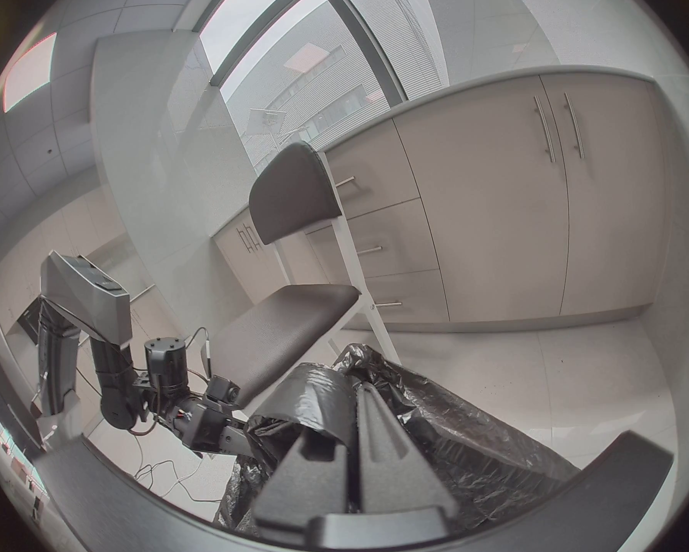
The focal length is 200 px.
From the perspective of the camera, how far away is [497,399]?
429 mm

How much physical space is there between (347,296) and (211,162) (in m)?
1.45

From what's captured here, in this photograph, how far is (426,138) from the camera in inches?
15.91

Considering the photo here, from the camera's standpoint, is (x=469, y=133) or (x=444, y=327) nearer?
(x=469, y=133)

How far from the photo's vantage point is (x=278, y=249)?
67.2 cm

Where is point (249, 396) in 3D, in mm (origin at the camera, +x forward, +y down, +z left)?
(276, 195, 156)

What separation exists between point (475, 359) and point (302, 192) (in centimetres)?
75.0

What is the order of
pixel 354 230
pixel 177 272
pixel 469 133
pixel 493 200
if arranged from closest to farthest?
1. pixel 469 133
2. pixel 493 200
3. pixel 354 230
4. pixel 177 272

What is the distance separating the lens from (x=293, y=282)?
0.71 metres

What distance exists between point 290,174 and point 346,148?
0.20 m

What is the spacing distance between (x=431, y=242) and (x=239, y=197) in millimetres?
1356

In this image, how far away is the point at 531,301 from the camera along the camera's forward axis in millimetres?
460

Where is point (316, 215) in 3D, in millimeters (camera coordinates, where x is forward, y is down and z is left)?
(435, -134, 63)

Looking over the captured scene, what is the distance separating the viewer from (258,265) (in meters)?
1.05

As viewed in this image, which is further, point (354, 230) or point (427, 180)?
point (354, 230)

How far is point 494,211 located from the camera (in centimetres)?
41.3

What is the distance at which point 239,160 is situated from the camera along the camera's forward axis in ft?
4.22

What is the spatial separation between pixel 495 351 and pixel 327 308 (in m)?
0.62

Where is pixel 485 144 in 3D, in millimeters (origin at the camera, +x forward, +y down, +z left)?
(346, -303, -320)

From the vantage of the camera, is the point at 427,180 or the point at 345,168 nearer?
the point at 427,180

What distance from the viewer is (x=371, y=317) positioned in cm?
52.1

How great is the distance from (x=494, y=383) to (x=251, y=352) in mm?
690

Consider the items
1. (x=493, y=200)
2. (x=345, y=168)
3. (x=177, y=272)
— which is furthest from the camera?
(x=177, y=272)
